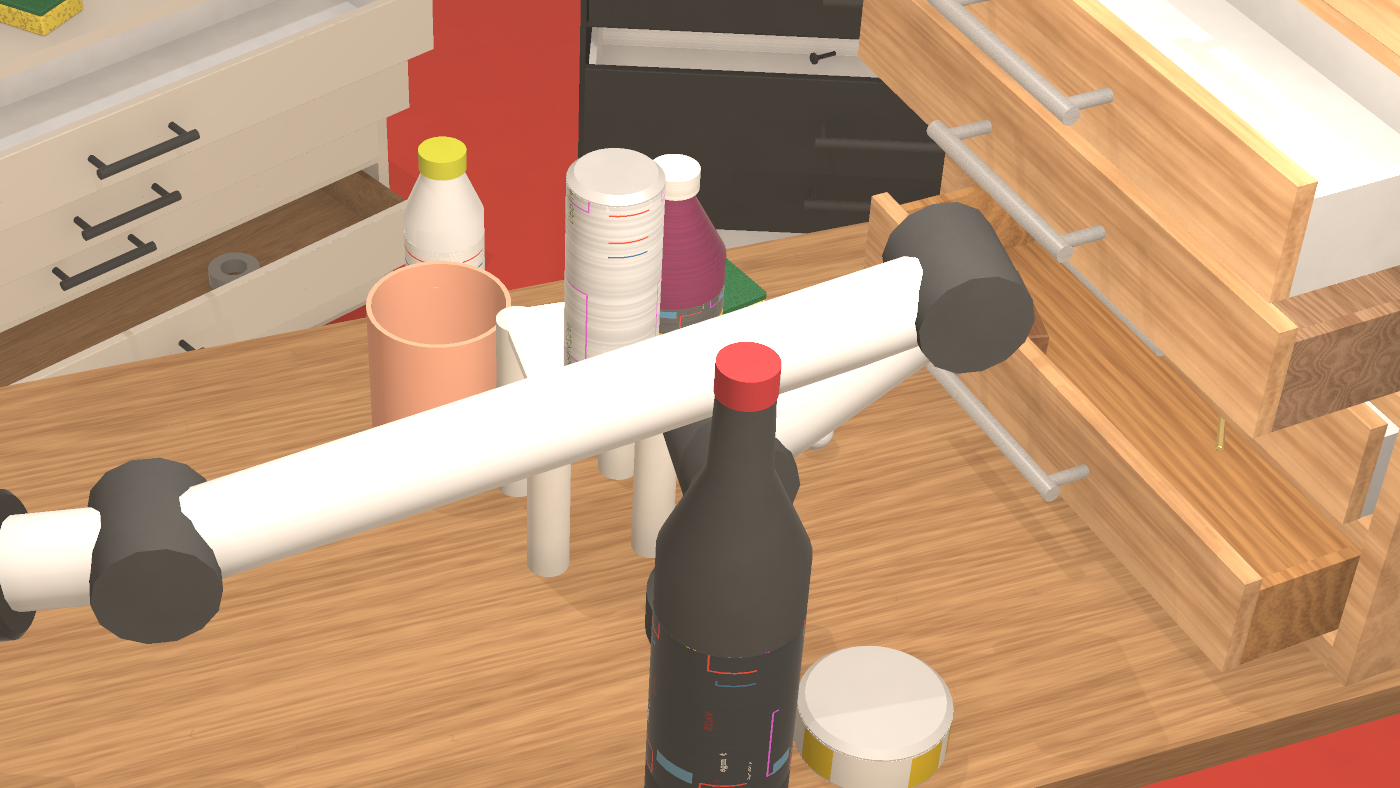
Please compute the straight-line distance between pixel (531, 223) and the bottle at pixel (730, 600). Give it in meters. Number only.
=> 2.01
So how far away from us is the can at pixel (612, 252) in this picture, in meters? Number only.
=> 1.24
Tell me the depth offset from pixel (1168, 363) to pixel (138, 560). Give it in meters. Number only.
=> -0.31
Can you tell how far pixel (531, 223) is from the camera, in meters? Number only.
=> 3.07
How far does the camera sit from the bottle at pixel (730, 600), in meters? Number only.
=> 1.10
